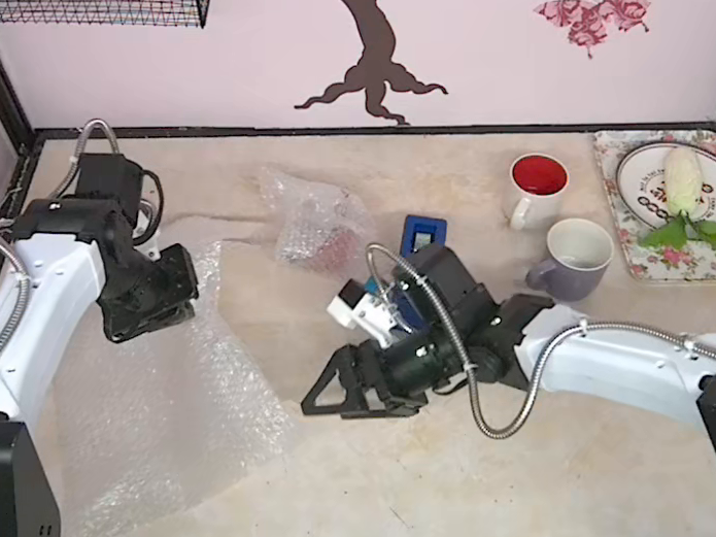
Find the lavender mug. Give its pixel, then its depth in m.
(578, 254), 1.047 m
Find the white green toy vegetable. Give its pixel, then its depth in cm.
(683, 171), 112.7 cm
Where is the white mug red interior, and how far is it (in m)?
(537, 182), 1.075 m
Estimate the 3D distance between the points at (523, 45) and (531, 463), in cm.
62.4
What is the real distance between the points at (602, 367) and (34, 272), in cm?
43.4
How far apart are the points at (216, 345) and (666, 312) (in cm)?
60.0
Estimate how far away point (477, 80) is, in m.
1.23
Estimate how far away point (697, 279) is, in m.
1.04
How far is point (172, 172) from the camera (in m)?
1.19
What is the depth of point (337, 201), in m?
1.00
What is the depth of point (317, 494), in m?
0.86
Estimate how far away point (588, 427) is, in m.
0.92
